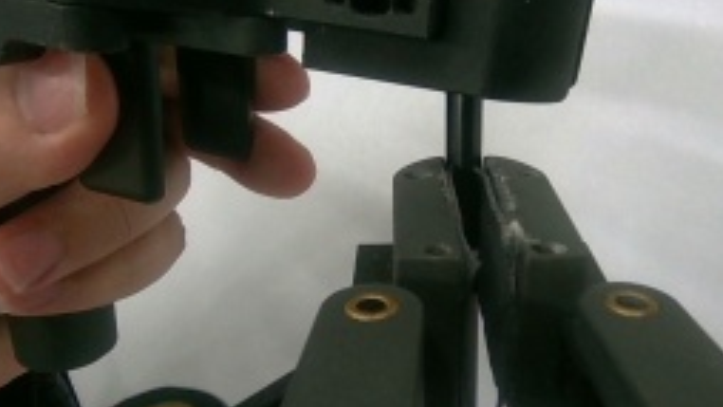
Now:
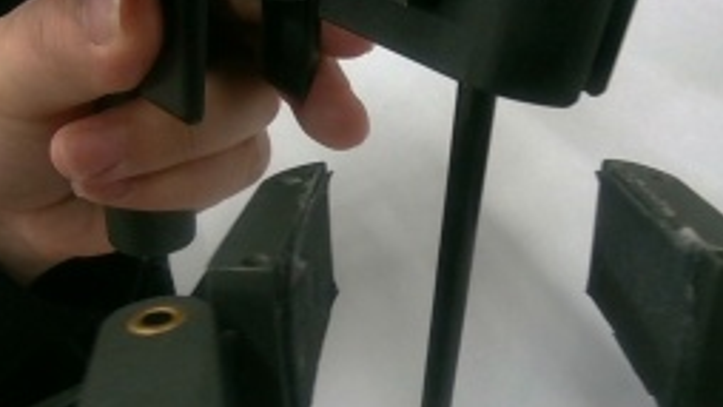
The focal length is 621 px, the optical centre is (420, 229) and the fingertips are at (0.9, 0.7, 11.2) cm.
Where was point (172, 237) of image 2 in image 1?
[91, 343]
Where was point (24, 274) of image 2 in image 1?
out of view
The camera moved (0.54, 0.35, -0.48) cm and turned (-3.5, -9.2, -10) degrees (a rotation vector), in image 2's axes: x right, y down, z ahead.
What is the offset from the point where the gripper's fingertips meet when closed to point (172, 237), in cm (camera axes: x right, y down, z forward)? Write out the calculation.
In image 1: (91, 343)
Lens distortion: too large to triangulate
Depth by eye ≈ 17.8 cm
Right of the camera = (x - centre x) * depth / focal length = (172 - 420) * 17.8 / 621 = -7.1 cm
Down from the camera = (y - centre y) * depth / focal length = (237 - 229) * 17.8 / 621 = 0.2 cm
Offset = (right, down, depth) - fingertips = (-7.1, 0.2, 17.8) - (0.9, 0.7, 11.2) = (-8.0, -0.5, 6.6) cm
Would the fingertips close on that exact spot? no
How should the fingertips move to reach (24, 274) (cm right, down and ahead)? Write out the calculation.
In image 1: out of view, so can't triangulate
Depth by eye ≈ 20.2 cm
Right of the camera = (x - centre x) * depth / focal length = (24 - 420) * 20.2 / 621 = -12.9 cm
Down from the camera = (y - centre y) * depth / focal length = (274 - 229) * 20.2 / 621 = 1.5 cm
Offset = (right, down, depth) - fingertips = (-12.9, 1.5, 20.2) - (0.9, 0.7, 11.2) = (-13.8, 0.8, 9.0) cm
Would the fingertips close on that exact spot? no
